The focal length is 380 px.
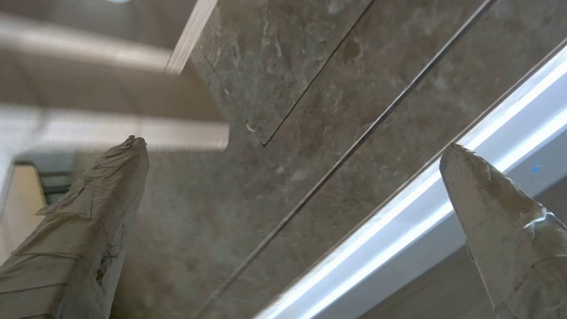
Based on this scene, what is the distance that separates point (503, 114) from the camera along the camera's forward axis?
30.4cm

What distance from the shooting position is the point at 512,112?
0.30 metres

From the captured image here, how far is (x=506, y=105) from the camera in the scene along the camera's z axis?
0.30 metres

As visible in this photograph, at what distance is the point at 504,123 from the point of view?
30.7 centimetres
